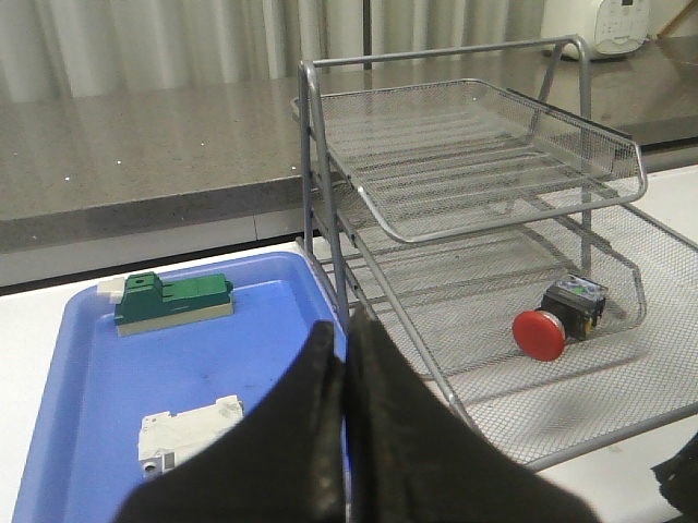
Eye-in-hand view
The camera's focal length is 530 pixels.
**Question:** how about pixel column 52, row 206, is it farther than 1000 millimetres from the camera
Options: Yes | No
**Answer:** No

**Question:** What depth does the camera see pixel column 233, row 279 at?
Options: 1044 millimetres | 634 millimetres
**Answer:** 634 millimetres

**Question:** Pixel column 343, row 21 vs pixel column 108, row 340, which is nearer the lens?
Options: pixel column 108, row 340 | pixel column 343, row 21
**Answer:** pixel column 108, row 340

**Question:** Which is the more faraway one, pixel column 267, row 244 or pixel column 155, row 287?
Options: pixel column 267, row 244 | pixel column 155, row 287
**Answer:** pixel column 267, row 244

